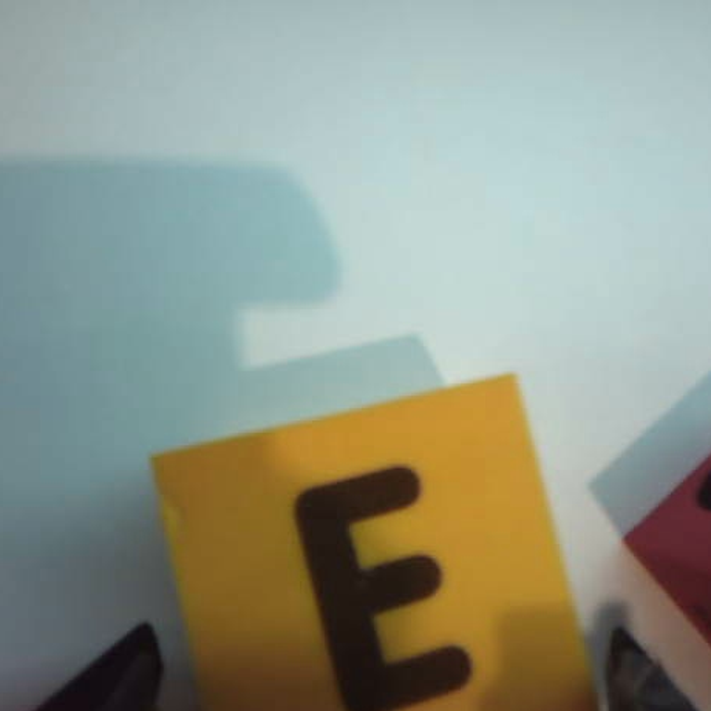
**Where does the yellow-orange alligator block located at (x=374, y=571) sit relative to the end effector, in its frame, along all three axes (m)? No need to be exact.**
Left 0.00 m, up 0.01 m and forward 0.00 m.

